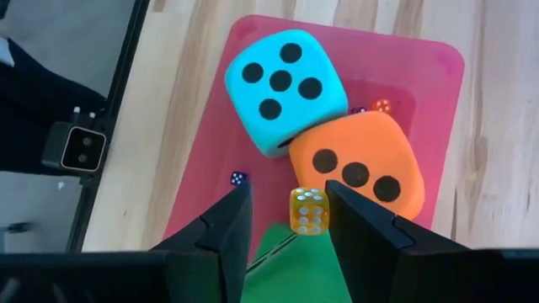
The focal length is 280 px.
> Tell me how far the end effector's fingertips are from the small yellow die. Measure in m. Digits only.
0.013
